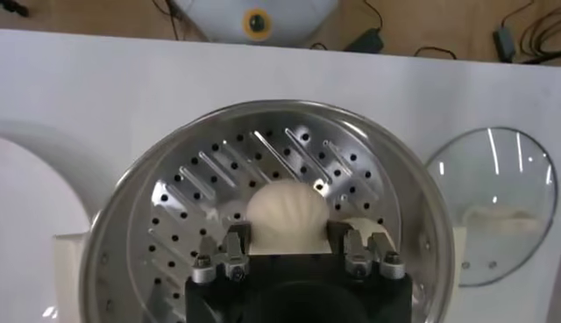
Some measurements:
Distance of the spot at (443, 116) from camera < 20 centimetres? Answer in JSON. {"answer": false}
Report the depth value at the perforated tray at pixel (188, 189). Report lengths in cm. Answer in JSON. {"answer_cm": 27.4}
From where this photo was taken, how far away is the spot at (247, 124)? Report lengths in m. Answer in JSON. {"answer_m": 0.270}
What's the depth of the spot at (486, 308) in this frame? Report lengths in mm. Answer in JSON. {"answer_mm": 541}
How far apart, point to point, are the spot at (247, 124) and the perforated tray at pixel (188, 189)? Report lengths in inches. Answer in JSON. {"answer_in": 3.3}
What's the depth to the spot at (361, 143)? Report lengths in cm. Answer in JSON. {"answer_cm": 29.2}
